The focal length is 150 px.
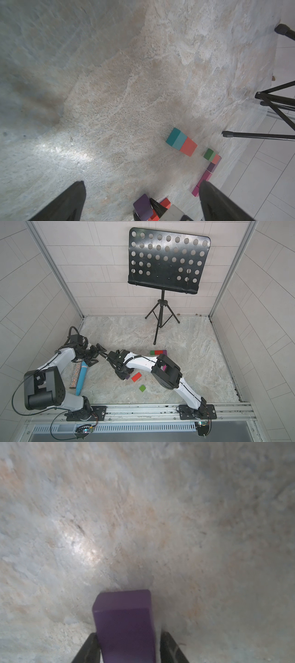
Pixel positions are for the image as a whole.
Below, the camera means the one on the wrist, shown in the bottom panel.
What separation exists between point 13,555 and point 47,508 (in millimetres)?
35

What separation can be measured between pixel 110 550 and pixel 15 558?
56 mm

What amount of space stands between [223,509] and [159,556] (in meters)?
0.037

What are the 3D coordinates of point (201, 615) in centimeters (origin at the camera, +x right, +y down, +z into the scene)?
(3.1, 3.5, 9.7)

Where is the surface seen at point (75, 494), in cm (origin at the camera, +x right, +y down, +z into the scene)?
(-3.6, -2.7, 7.3)

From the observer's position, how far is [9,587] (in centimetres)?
8.7

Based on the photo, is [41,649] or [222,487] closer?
[222,487]

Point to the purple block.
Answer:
[122, 602]

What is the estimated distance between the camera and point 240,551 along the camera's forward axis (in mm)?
86

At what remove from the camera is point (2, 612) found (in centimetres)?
9.2

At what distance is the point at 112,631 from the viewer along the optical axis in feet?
0.254

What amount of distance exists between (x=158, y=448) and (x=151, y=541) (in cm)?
4.0

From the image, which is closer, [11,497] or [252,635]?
[11,497]

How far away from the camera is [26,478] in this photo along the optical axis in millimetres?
70

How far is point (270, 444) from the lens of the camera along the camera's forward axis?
7.2 cm

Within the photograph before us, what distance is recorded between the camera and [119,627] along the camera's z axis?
77mm

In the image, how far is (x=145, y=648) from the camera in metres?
0.081
